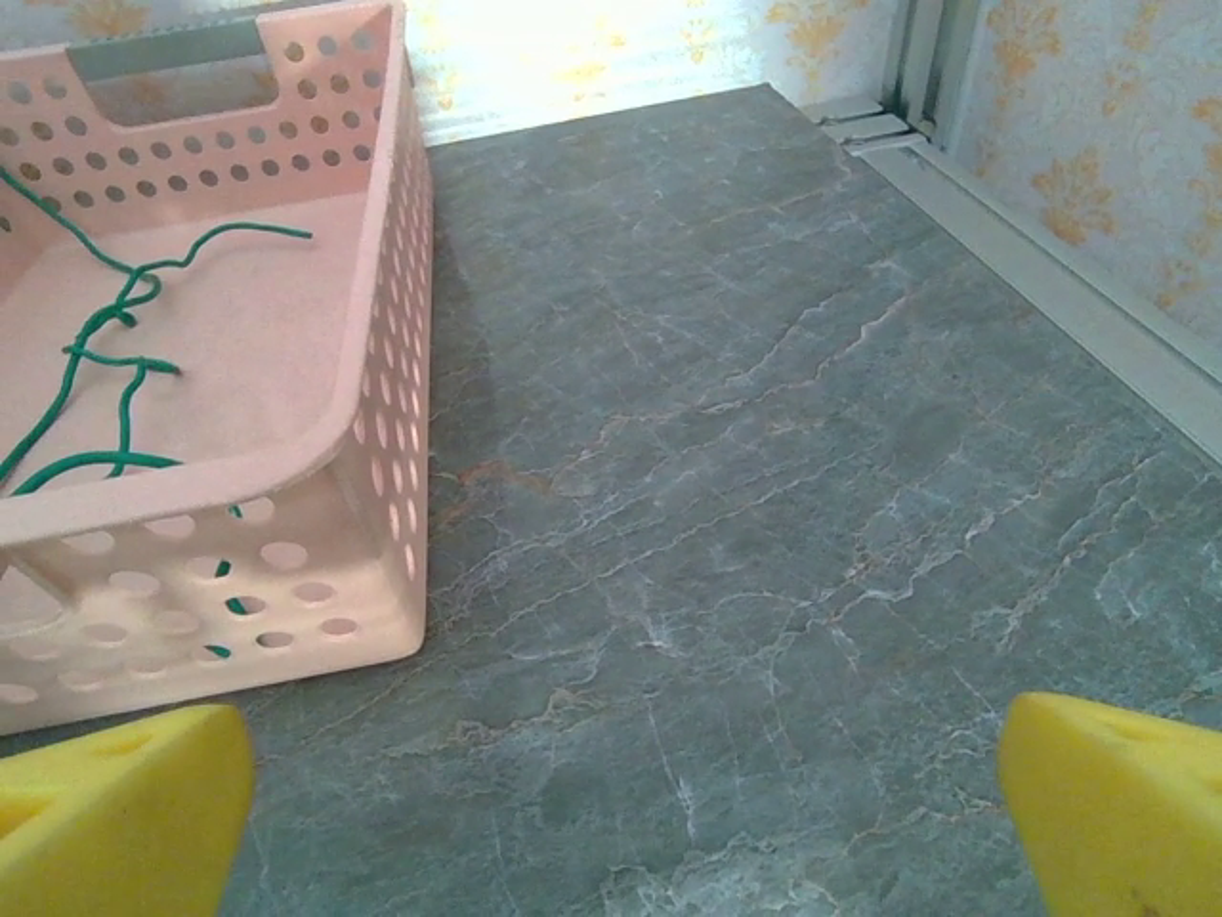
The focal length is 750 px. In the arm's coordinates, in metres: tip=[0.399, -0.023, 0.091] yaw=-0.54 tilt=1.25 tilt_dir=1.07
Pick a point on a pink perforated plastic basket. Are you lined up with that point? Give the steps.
Pink perforated plastic basket: pixel (294, 411)
Spot straight below the gripper: (657, 906)
Error right in the picture ≈ -0.119 m
Error up in the picture ≈ 0.150 m
Picture right, in the arm's axes = (cos(yaw), sin(yaw)) = (cos(-0.54), sin(-0.54)) = (0.858, -0.514)
Picture up, in the arm's axes = (-sin(yaw), cos(yaw)) = (0.514, 0.858)
Move = error right * picture right + error up * picture up = -0.119 * (0.858, -0.514) + 0.150 * (0.514, 0.858) = (-0.025, 0.190) m
Goal = tip + move = (0.399, -0.023) + (-0.025, 0.190) = (0.374, 0.167) m
Distance to move = sqrt((-0.025)^2 + 0.190^2) = 0.192 m
Lined up (within 0.02 m)? 0.192 >= 0.02, so no
